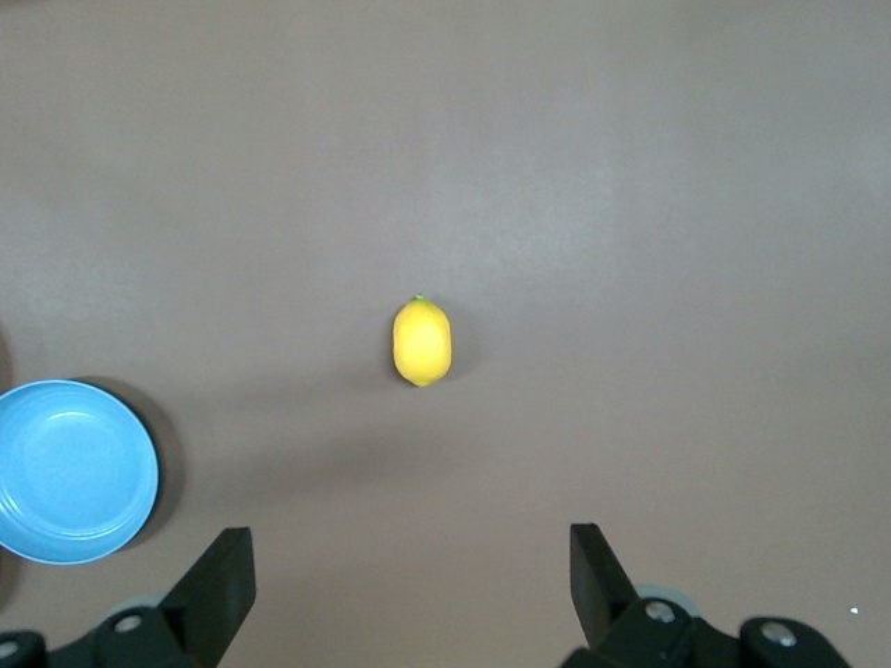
(1) If the camera pans steadily, which direction, left or right, makes the blue plate seen at (78, 459) drop out of view soonest? Return JSON.
Solution: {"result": "right"}
(2) For the blue plate seen at (78, 459) to be deleted by the crop, which half of the frame should be trimmed off, left or right? Return JSON.
Solution: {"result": "left"}
